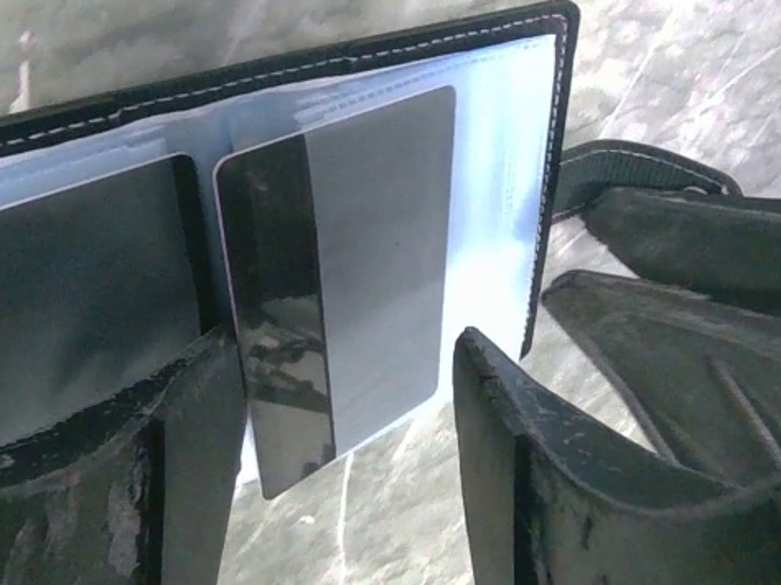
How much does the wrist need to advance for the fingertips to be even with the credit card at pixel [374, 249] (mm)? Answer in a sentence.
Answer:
Projected onto the approach axis, the distance from the fingertips to the credit card at pixel [374, 249] comes to 15 mm.
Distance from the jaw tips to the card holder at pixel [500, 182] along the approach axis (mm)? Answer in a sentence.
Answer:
In the gripper's forward direction, the gap from the tips to the card holder at pixel [500, 182] measures 34 mm.
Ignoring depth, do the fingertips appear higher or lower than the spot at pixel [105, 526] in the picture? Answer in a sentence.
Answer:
In the picture, the fingertips appear higher than the spot at pixel [105, 526].
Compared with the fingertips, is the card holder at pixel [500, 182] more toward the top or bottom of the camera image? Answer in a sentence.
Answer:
The card holder at pixel [500, 182] is nearer the top of the camera image than the fingertips.
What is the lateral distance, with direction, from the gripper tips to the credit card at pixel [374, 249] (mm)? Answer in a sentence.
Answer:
Taken left-right from the claw, the credit card at pixel [374, 249] is located 5 mm to the right.
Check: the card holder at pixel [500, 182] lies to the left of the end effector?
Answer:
no
